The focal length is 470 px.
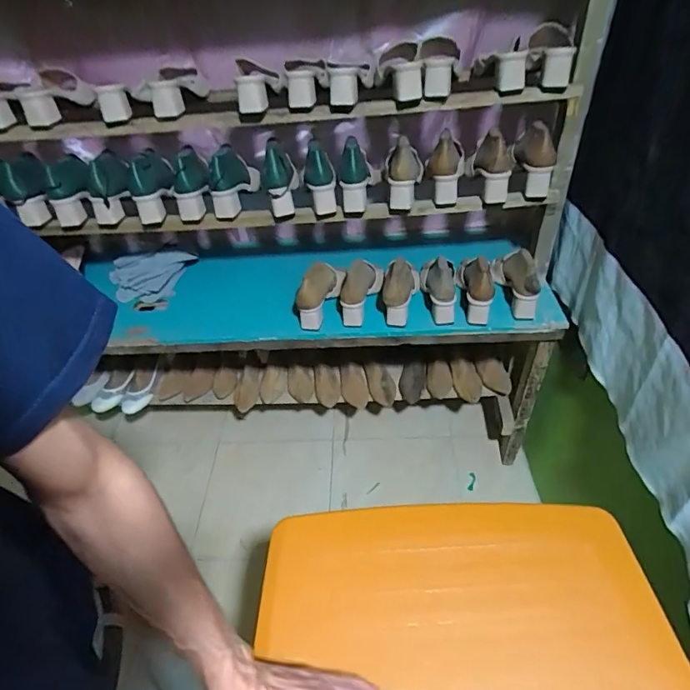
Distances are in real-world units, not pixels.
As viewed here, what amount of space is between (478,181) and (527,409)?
653 mm

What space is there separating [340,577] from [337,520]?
71mm

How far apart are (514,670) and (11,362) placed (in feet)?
1.89

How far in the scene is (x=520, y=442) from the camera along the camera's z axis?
1.45 m

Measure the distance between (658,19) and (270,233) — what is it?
105.7 cm

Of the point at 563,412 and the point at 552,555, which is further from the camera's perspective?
the point at 563,412

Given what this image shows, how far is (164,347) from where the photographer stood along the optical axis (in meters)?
1.15

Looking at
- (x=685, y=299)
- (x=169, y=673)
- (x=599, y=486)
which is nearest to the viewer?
(x=169, y=673)

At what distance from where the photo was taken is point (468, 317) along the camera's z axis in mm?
1104

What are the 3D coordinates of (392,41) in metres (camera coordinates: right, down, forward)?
(0.118, -0.764, 1.181)

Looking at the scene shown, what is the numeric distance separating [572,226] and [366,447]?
3.104ft

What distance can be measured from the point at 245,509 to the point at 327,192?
1021 millimetres

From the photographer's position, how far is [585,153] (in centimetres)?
104.8

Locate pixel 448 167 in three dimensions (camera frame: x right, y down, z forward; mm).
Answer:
(225, -386, 1020)

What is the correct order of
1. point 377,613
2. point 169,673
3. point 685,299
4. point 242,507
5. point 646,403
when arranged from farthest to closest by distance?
point 242,507 → point 646,403 → point 685,299 → point 377,613 → point 169,673

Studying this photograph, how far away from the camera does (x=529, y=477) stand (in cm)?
149.1

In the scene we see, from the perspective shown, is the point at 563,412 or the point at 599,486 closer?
the point at 599,486

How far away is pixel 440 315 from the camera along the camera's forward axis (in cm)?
109.6

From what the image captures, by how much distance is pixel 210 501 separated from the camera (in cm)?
153.3

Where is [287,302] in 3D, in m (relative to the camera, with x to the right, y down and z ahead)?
(-0.145, -0.107, 1.196)

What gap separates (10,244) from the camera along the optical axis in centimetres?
24.1

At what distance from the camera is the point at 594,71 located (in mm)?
1018

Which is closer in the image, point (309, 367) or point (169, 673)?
point (169, 673)
